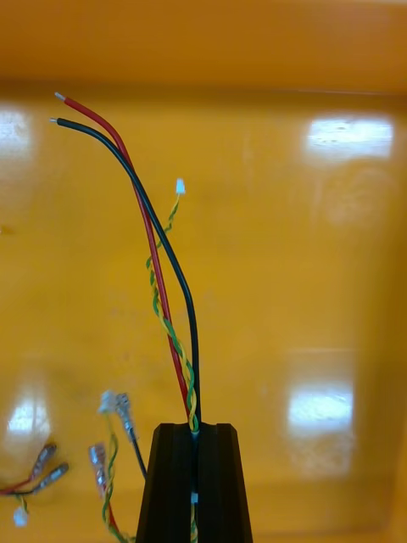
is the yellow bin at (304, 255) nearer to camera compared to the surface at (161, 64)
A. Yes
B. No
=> B. No
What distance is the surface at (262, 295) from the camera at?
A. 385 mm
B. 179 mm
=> B. 179 mm
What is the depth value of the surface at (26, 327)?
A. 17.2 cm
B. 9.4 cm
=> A. 17.2 cm
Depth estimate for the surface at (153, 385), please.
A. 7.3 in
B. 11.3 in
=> A. 7.3 in
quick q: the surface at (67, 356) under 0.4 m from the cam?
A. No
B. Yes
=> B. Yes
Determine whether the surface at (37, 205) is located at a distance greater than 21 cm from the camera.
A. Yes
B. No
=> B. No
